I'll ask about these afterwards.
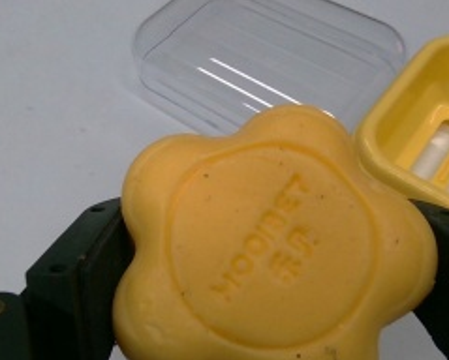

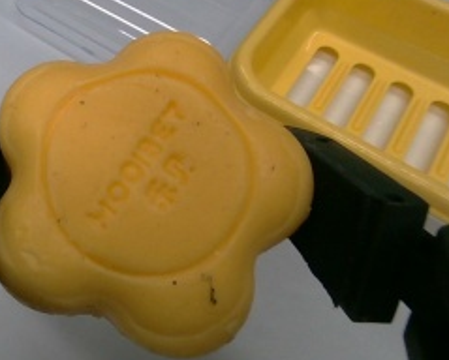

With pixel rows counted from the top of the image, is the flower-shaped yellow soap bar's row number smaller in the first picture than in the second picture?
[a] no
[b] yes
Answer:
a
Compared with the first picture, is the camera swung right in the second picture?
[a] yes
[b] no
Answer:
a
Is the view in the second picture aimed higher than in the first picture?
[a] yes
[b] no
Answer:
b
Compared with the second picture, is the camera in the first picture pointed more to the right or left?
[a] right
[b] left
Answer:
b
